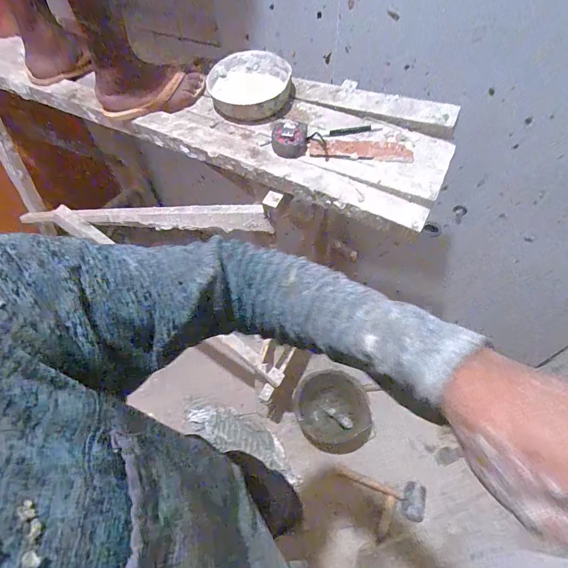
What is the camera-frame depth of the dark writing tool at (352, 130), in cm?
73.0
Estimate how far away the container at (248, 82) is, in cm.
76.9
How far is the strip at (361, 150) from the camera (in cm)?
70.2
